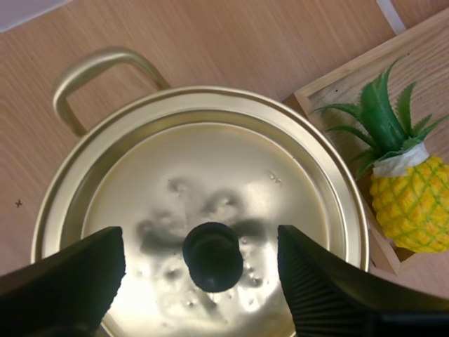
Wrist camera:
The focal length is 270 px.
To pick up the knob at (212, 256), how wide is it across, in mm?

Around 24 mm, I'd say.

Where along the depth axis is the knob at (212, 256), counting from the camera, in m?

Around 0.113 m.

